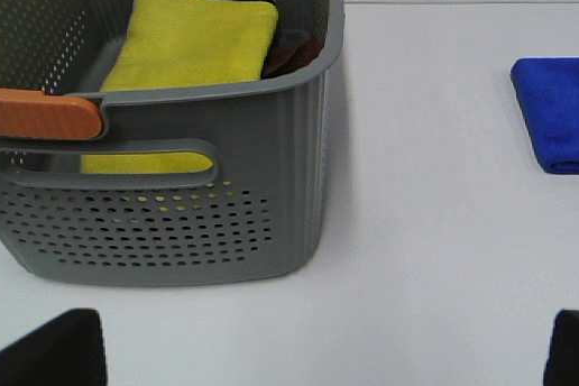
Distance from the jaw tips to the orange grip along the approach axis?

15.1 cm

Figure out the distance from the fingertips to the yellow towel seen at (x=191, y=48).

45.0 cm

How big is the sideways gap from the hand to the orange grip, and which way?

13.1 cm left

Do the fingers need to come up or go down in the wrist cam's view to aim at the orange grip?

Up

